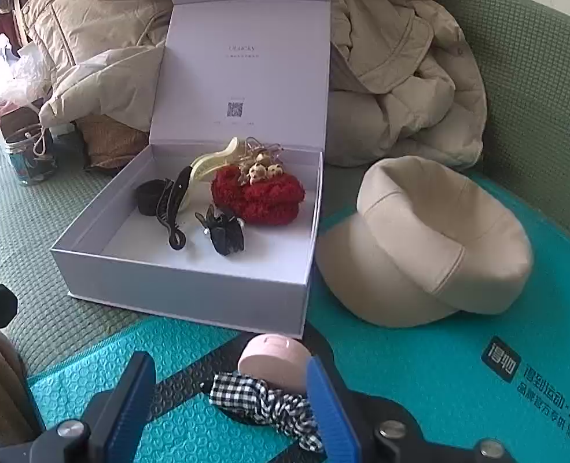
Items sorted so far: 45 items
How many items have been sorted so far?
So far, 45 items have been sorted.
Give me the depth of the spot at pixel column 241, row 77. Report lengths in cm. No need to be exact. Use a full sentence.
The depth of the spot at pixel column 241, row 77 is 42 cm.
Say which is nearer to the lens: the spot at pixel column 499, row 407 or the spot at pixel column 290, row 122. Use a full sentence.
In this photo, of the spot at pixel column 499, row 407 and the spot at pixel column 290, row 122, the one closer to the camera is the spot at pixel column 499, row 407.
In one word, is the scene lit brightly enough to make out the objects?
Yes
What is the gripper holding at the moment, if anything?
The gripper doesn't appear to be holding anything; its jaws are open near a pink item and a checked fabric item.
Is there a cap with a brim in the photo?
Yes, there is.
whats closer to the camera the spot at pixel column 242, row 242 or the checked scrunchie @ column 265, row 403
Use a full sentence.
Of the spot at pixel column 242, row 242 and the checked scrunchie @ column 265, row 403, the shallower in depth is the checked scrunchie @ column 265, row 403.
